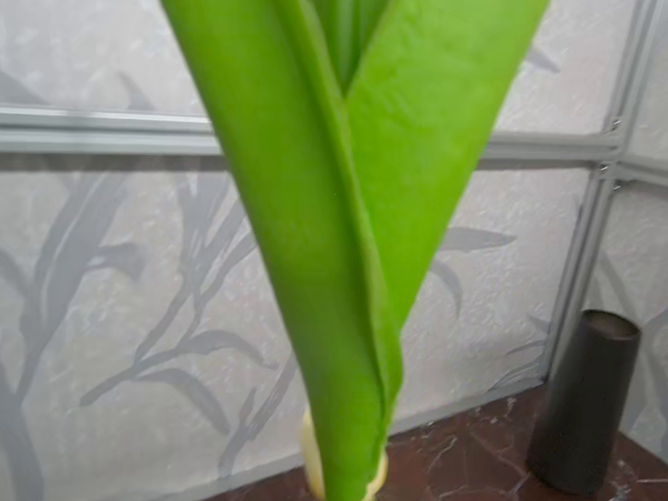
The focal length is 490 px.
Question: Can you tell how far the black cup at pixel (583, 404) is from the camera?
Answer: approximately 22.3 inches

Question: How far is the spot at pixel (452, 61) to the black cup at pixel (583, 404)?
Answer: approximately 24.0 inches

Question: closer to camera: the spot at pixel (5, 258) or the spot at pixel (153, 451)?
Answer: the spot at pixel (5, 258)

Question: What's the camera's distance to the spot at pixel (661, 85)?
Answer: approximately 28.1 inches

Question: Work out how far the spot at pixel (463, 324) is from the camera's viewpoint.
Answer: approximately 29.6 inches

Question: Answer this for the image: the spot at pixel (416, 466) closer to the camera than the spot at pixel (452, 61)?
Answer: no

